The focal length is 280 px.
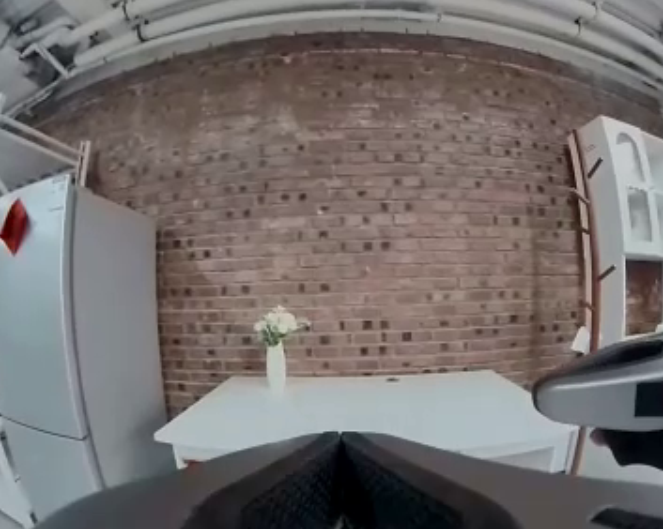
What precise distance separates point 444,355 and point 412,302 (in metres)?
0.29

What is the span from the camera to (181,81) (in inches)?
55.82

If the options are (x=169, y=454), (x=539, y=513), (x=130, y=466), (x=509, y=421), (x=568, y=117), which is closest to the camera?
(x=539, y=513)

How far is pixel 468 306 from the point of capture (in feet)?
4.04

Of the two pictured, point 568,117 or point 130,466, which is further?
point 568,117

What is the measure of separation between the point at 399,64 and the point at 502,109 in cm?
60.7

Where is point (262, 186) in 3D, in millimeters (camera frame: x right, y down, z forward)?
(-330, -374, 1324)

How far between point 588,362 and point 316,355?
1.19 m

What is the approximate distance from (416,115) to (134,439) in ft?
6.46

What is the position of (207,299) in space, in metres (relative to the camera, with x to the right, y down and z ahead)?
(-0.593, 0.158, 1.288)

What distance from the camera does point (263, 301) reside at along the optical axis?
1.27 metres

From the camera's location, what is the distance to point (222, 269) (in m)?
1.30

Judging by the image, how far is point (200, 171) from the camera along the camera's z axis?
4.426 feet

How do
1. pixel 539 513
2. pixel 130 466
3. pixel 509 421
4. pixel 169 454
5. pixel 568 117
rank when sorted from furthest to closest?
pixel 568 117 → pixel 169 454 → pixel 130 466 → pixel 509 421 → pixel 539 513

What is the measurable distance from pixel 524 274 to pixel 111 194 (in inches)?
88.12

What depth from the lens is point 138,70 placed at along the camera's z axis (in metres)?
1.46

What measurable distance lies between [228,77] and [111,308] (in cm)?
131.0

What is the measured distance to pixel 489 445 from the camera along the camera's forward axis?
599mm

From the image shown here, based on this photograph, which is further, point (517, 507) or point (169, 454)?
point (169, 454)

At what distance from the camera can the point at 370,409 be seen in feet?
2.82

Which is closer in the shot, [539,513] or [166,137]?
[539,513]

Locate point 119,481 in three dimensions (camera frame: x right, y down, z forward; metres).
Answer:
(-0.821, 0.795, 0.745)

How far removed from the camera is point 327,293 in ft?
4.15
